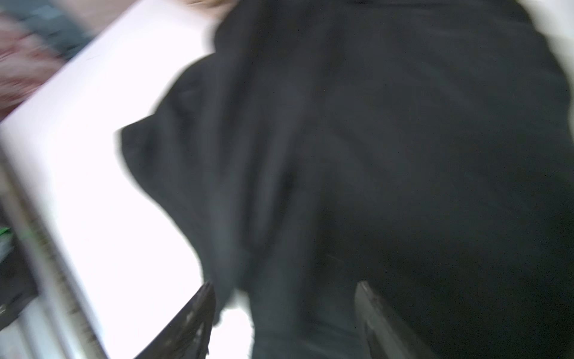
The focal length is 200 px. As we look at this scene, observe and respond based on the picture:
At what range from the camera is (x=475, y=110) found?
0.744ft

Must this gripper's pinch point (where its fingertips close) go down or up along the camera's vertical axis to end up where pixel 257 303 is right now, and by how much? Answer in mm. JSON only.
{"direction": "down", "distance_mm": 65}

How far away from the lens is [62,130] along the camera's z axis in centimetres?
34.3

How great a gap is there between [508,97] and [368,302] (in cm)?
29.3

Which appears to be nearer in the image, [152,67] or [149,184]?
[149,184]

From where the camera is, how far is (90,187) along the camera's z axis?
0.956 feet

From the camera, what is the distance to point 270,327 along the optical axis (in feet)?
0.620

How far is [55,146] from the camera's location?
0.333 m

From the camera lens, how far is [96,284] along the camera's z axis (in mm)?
241

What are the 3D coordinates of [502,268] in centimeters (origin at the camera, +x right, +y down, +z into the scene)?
(19.2, 7.7, 17.8)

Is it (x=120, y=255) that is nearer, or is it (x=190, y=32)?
(x=120, y=255)

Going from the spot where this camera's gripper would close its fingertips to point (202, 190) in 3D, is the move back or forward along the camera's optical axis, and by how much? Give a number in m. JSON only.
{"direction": "forward", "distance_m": 0.148}

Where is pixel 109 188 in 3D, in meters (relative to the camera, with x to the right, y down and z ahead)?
(-0.251, 0.016, 0.285)

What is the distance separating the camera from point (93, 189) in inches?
11.40

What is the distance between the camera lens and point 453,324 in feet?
0.556

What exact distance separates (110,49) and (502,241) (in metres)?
0.654

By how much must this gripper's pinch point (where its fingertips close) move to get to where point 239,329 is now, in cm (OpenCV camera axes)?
(-4.5, 9.1, 10.4)

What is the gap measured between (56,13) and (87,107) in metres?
0.235

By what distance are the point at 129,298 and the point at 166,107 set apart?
238 mm

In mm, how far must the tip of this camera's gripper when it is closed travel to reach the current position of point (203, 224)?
170

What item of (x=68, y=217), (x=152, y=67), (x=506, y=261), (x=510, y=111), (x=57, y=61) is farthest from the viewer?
(x=57, y=61)

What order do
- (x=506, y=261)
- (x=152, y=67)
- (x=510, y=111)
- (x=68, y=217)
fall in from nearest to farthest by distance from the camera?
(x=506, y=261) → (x=510, y=111) → (x=68, y=217) → (x=152, y=67)

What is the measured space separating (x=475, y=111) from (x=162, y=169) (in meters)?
0.386

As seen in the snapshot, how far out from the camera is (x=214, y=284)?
0.708 ft

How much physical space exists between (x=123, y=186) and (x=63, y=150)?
0.493 ft

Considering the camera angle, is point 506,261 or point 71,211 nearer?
point 506,261

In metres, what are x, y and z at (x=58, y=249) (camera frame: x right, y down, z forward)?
(-0.306, 0.093, 0.269)
